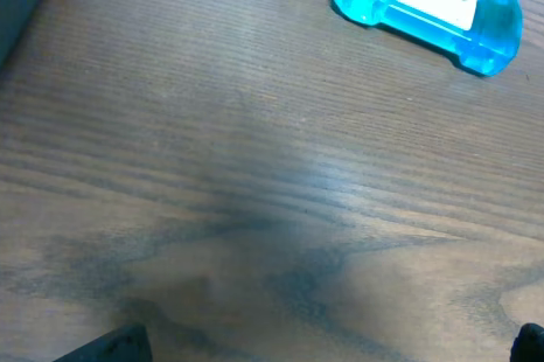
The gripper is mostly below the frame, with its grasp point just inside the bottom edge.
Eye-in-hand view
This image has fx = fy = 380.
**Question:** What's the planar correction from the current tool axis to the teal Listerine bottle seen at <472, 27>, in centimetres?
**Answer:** Right: 9.6 cm, up: 7.2 cm.

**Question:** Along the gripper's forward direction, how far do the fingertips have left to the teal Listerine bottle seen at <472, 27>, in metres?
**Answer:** 0.208 m.

